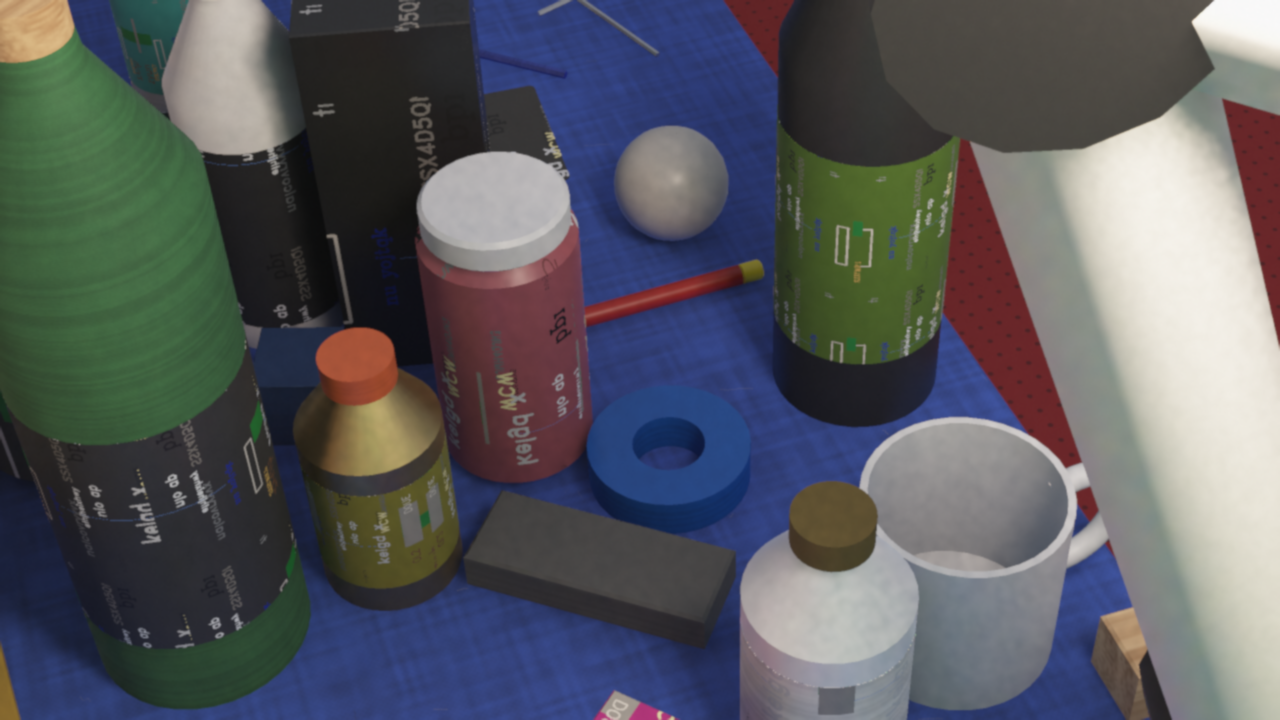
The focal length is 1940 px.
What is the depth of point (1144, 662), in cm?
61.4
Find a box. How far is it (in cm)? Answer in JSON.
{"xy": [385, 141], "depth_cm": 82.5}
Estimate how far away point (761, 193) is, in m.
1.001
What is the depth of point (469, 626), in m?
0.806
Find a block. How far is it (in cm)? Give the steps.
Location: (601, 568)
Opposite edges: (477, 533), (724, 601)
Apparent size = sqrt((724 - 477)^2 + (601 - 533)^2) = 256 px
Physical size ≈ 10.8 cm
Depth = focal length * physical size / apparent size = 1940 * 10.8 / 256 = 81.8 cm
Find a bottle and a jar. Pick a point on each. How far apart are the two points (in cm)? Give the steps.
Bottle: pixel (377, 476), depth ≈ 75.6 cm
Jar: pixel (505, 315), depth ≈ 78.5 cm
Difference in the image plane ≈ 7.9 cm
Depth difference = 78.5 - 75.6 = 2.9 cm
Straight-line distance = sqrt(difference in the image plane^2 + depth difference^2) = sqrt(7.9^2 + 2.9^2) = 8.4 cm
